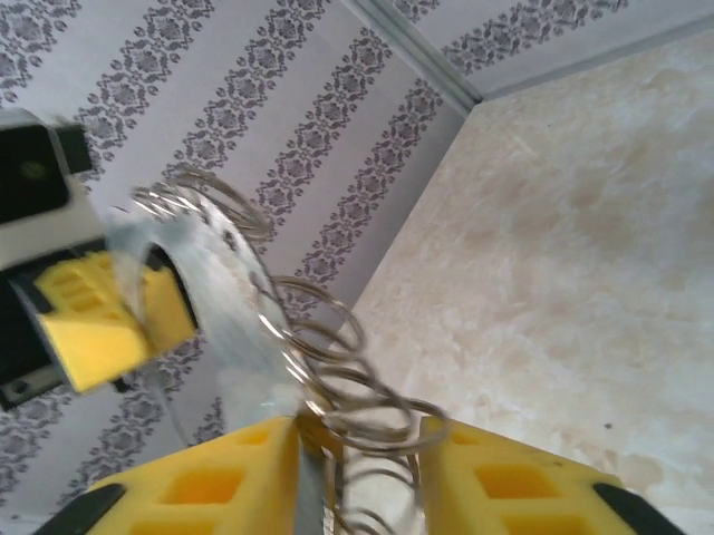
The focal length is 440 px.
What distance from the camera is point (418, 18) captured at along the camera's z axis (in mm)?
734

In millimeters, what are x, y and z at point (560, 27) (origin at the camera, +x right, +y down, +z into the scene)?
(276, -333, 590)

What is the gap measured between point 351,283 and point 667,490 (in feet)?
1.97

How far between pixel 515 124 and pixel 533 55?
0.380 feet

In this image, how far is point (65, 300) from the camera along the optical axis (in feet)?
0.56

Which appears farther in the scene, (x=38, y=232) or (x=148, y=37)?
(x=148, y=37)

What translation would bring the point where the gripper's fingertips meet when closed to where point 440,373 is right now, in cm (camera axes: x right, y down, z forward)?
(9.3, 8.0, 40.4)

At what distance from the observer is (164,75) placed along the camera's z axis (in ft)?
2.16

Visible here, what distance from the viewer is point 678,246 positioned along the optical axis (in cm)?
34.8

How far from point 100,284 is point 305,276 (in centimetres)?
61.2

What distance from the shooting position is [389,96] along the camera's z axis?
0.80 meters

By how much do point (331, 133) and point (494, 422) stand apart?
1.828 feet

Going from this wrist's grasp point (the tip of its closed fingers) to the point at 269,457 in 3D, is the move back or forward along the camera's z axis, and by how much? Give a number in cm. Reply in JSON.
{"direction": "back", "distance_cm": 2.0}

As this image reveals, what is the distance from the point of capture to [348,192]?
79.7cm

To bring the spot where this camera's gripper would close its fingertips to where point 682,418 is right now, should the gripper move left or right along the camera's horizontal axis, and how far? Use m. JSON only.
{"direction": "right", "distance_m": 0.213}

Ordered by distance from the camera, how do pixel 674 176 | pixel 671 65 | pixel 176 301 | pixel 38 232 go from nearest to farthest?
pixel 176 301
pixel 38 232
pixel 674 176
pixel 671 65

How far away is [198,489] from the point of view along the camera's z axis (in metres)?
0.07

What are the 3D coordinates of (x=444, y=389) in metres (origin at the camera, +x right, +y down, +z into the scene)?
(0.095, 0.128, 0.479)

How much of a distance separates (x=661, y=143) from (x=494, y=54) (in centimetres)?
38.1

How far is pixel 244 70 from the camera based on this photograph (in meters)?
0.70

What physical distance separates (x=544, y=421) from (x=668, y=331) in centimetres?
11.7

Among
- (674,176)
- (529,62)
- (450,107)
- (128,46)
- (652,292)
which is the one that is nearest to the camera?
(652,292)

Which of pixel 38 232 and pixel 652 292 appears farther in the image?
pixel 652 292

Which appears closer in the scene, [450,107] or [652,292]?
[652,292]

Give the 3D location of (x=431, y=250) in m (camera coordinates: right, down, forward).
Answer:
(0.110, -0.033, 0.656)

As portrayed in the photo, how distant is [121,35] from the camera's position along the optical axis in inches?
24.72

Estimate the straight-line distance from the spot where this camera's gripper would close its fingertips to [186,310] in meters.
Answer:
0.12
